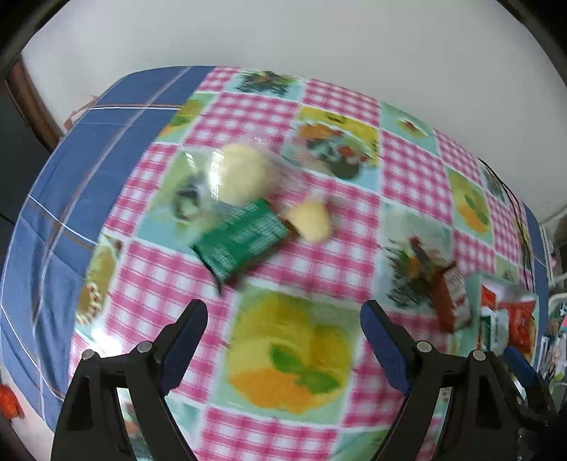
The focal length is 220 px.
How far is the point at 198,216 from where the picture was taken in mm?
201

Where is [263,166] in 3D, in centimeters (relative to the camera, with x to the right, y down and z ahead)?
(-1.7, -6.6, 17.8)

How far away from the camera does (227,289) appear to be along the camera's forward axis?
0.18 m

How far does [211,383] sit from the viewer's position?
152mm

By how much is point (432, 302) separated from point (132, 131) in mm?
460

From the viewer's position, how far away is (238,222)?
17.6 centimetres

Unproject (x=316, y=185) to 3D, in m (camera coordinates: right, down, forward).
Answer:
(0.037, -0.062, 0.225)

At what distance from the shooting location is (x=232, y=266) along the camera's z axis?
16.3 cm

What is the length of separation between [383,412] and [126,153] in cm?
43.7

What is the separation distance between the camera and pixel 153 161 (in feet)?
0.72

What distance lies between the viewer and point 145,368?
55 millimetres

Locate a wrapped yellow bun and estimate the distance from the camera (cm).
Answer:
(243, 174), 17.3 cm

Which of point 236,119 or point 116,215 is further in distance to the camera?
point 236,119

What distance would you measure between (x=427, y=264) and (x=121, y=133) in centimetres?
46.0

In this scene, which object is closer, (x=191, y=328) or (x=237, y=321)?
(x=191, y=328)

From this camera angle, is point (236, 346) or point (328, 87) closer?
point (236, 346)

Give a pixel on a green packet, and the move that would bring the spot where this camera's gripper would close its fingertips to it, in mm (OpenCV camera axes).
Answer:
(241, 241), offset (-32, -36, 40)

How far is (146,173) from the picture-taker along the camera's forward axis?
21.2 cm

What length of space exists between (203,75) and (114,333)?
1.348ft

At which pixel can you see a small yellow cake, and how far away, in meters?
[310,222], 0.182 meters
